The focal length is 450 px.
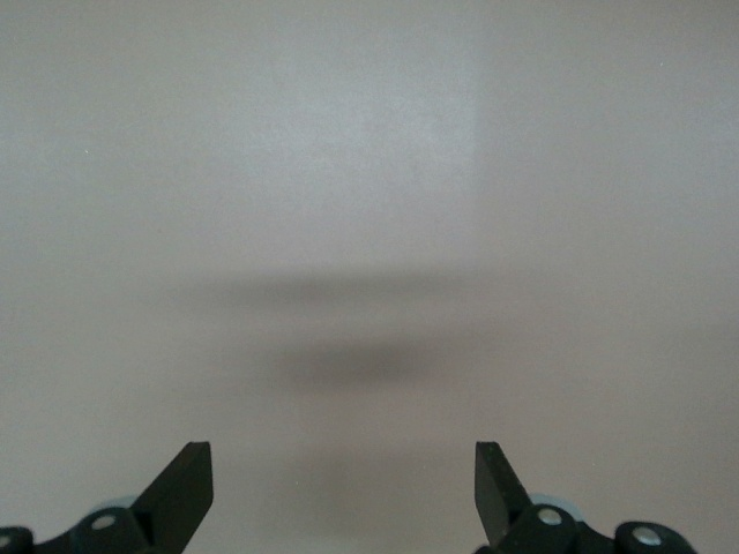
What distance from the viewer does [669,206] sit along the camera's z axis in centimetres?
46.5

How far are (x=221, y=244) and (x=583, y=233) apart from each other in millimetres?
375

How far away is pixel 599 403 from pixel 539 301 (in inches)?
5.59

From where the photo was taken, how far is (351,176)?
17.61 inches

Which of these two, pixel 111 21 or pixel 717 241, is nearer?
pixel 111 21

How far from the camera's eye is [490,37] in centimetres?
42.8

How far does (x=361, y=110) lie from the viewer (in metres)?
0.436

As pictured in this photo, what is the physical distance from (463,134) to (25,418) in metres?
0.551

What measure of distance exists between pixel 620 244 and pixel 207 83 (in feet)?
1.473

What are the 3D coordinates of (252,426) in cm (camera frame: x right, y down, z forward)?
(-13.3, 15.9, 49.2)

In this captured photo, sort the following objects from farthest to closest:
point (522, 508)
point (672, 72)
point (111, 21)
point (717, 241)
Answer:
point (717, 241), point (672, 72), point (111, 21), point (522, 508)

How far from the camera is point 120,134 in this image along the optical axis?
0.432 meters

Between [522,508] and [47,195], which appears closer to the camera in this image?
[522,508]

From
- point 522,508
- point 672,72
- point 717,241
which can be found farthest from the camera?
point 717,241

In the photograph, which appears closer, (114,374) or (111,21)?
(111,21)

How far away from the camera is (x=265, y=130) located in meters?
0.436

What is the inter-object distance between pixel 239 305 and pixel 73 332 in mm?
177

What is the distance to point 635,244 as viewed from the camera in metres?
0.471

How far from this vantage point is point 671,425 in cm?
51.1

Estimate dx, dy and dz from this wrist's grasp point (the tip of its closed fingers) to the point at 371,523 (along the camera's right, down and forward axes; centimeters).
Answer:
(0.8, 22.0, 35.5)

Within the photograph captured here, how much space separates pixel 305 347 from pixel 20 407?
0.314 metres

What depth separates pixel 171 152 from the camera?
43.6 centimetres

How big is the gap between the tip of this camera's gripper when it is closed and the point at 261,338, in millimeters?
328

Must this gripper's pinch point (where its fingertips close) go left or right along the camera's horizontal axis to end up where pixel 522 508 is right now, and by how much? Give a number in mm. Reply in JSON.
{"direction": "right", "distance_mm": 48}

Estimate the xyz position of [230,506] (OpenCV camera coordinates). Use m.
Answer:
(-0.163, 0.256, 0.508)

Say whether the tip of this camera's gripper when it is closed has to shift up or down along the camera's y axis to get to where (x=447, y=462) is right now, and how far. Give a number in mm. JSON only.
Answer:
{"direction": "down", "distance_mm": 143}

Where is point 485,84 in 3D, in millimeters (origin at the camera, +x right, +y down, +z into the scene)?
(110, -193, 436)
